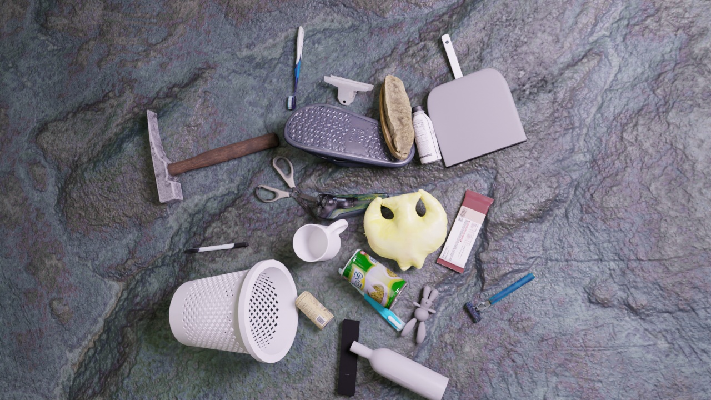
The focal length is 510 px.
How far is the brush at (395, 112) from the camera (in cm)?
101.4
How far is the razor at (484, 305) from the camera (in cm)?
97.6
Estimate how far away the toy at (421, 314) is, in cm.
100.4
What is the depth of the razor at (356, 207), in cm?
103.8
